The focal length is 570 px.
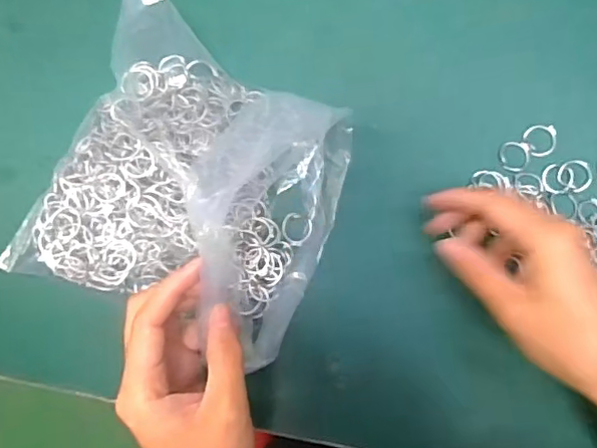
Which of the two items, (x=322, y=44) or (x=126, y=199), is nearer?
(x=126, y=199)

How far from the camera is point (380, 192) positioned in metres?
0.399

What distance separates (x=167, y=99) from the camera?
1.255 feet

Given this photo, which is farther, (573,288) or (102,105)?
(102,105)

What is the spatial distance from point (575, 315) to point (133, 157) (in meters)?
0.273

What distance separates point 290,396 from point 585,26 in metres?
0.334

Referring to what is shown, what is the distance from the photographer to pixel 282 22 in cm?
41.8

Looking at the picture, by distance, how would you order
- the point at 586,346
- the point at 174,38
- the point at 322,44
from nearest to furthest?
1. the point at 586,346
2. the point at 174,38
3. the point at 322,44

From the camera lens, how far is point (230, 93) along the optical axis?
0.390 meters

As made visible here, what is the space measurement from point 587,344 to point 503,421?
0.419 feet

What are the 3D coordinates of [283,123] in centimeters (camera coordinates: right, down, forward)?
(-1.0, -6.8, 38.2)

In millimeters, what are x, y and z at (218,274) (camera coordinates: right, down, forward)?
(-51, 32, 367)

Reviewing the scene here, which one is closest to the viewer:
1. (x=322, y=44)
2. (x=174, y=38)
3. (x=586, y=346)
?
(x=586, y=346)

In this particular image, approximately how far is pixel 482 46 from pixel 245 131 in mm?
179

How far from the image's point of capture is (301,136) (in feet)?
1.234

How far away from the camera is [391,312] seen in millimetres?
395

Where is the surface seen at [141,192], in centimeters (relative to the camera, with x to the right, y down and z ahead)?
(-10.1, -2.1, 37.0)

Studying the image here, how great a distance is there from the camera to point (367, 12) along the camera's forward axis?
0.408 metres

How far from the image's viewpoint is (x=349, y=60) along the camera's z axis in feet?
1.339

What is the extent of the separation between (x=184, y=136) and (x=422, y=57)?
177 mm

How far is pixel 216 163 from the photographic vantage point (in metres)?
0.377

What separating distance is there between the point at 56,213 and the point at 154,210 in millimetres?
61

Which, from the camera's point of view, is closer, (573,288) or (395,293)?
(573,288)
